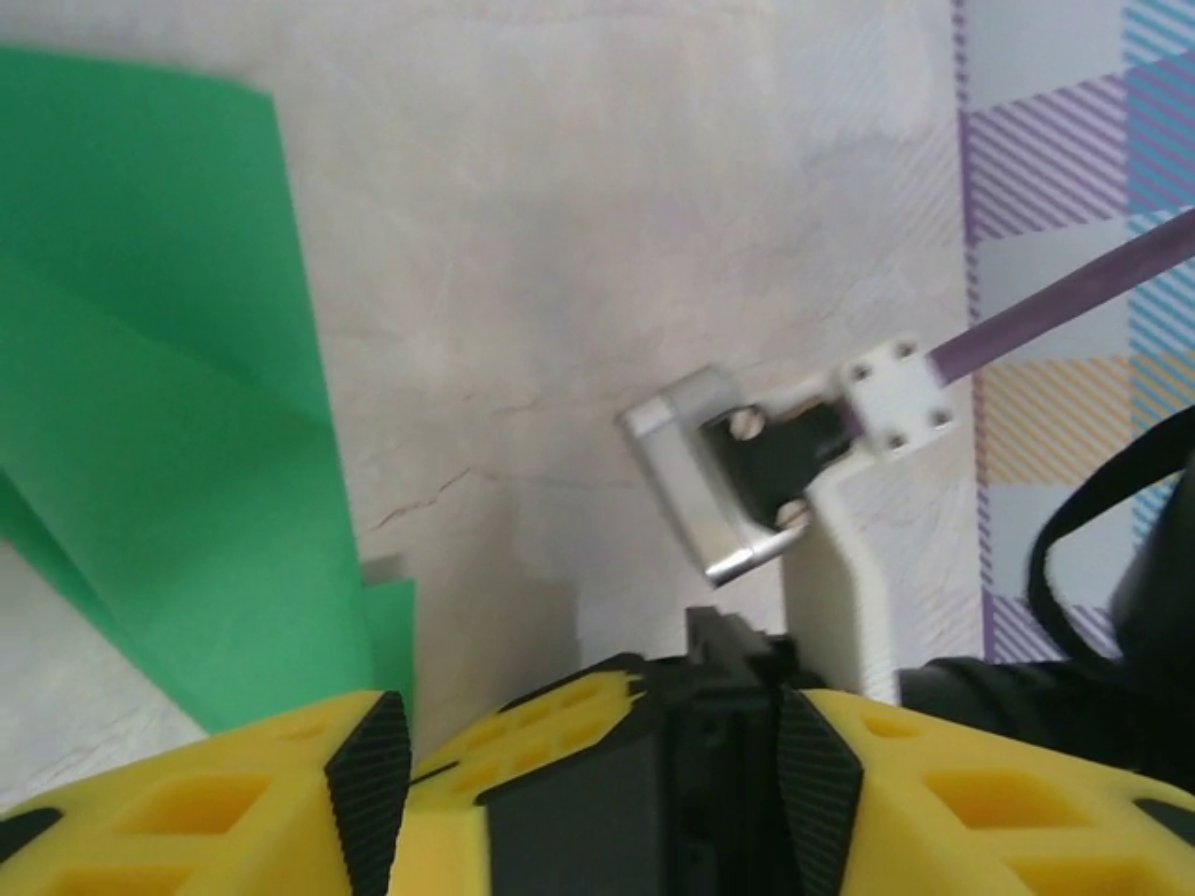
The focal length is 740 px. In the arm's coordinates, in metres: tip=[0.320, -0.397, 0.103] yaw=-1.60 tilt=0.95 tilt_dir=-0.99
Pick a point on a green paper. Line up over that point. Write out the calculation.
Green paper: at (172, 490)
Where the gripper would land: (285, 637)
Offset right in the picture: about -0.021 m
Offset up in the picture: about 0.030 m
Picture right, in the arm's axes = (cos(yaw), sin(yaw)) = (cos(-1.60), sin(-1.60)) = (-0.029, -1.000)
Picture up, in the arm's axes = (-sin(yaw), cos(yaw)) = (1.000, -0.029)
Move = offset right * picture right + offset up * picture up = -0.021 * (-0.029, -1.000) + 0.030 * (1.000, -0.029) = (0.031, 0.020) m
Goal = tip + move = (0.320, -0.397) + (0.031, 0.020) = (0.351, -0.377) m
Length of the move = sqrt(0.031^2 + 0.020^2) = 0.037 m
Lined up to begin with (within 0.02 m)? 0.037 >= 0.02, so no
